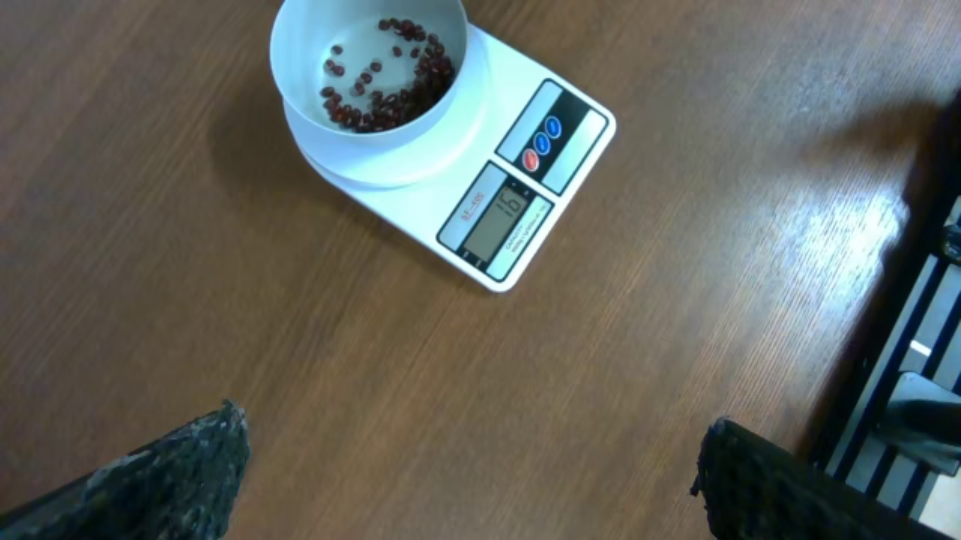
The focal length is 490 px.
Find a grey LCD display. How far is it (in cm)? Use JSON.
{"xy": [505, 210], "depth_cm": 33.6}
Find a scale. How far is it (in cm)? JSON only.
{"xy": [485, 177], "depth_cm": 33.7}
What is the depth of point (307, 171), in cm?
36.7
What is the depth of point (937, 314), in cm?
31.6
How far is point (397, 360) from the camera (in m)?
0.341
